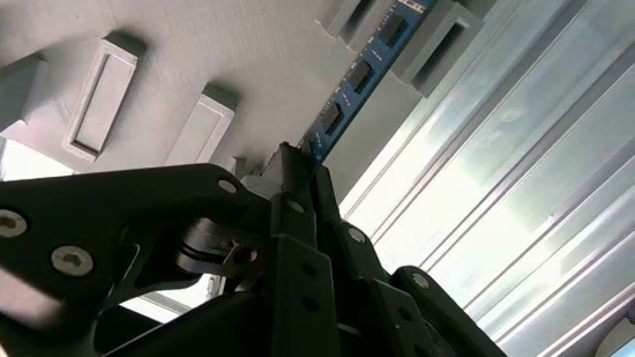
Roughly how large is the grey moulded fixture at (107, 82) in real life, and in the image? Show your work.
Actual size ≈ 6.0 cm
Opposite edges: (78, 155), (126, 36)
Apparent size = sqrt((126 - 78)^2 + (155 - 36)^2) = 128 px
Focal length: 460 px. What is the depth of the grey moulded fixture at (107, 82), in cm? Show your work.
Depth = focal length * actual size / apparent size = 460 * 6.0 / 128 = 21.6 cm
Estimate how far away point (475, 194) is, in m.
0.24
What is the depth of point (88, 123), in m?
0.21
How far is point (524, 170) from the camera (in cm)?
23.7
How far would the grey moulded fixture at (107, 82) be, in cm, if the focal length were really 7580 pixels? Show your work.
Depth = focal length * actual size / apparent size = 7580 * 6.0 / 128 = 355.3 cm
